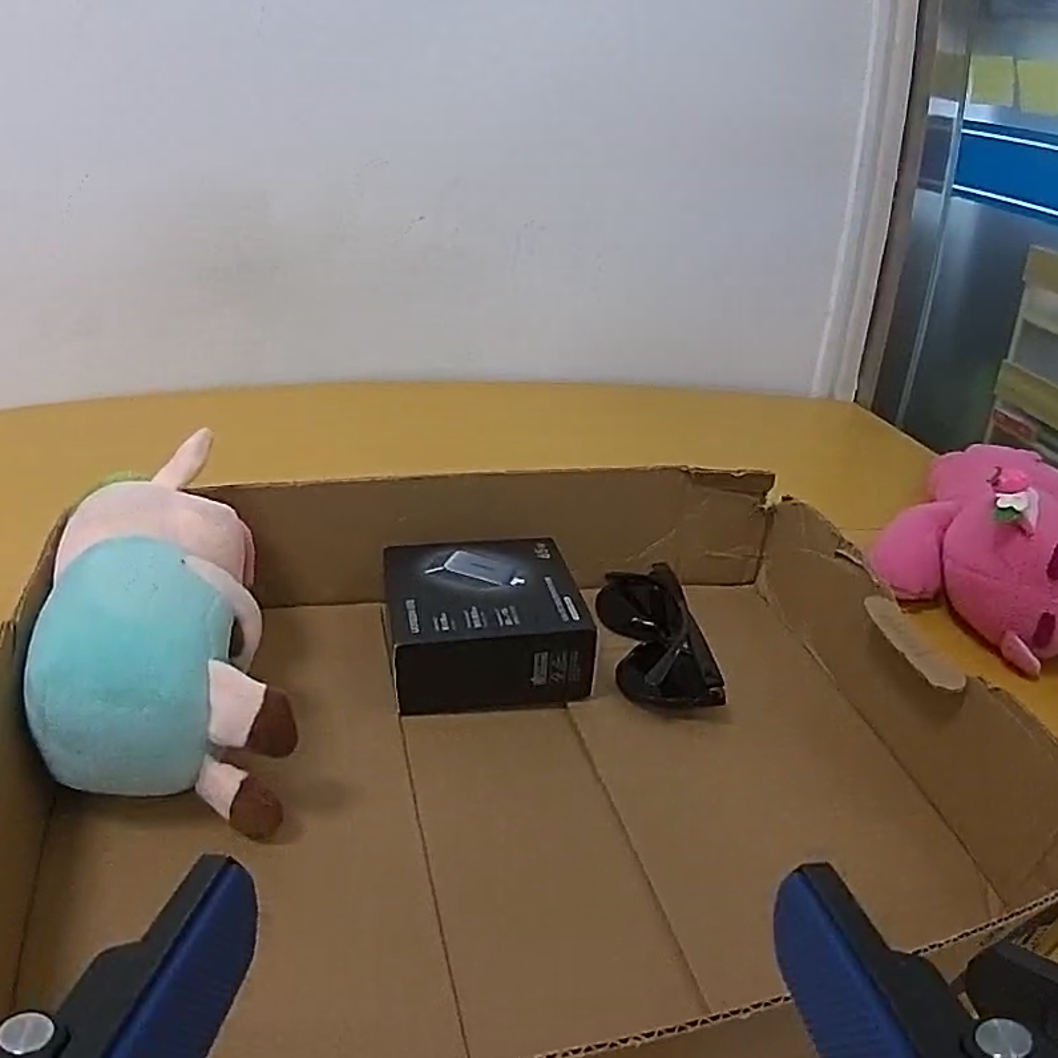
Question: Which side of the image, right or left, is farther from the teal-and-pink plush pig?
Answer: right

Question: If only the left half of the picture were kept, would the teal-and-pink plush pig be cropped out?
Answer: no

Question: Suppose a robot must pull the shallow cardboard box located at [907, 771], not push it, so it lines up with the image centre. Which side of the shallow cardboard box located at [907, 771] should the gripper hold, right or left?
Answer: left

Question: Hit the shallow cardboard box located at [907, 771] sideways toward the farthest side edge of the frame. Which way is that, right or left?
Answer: left

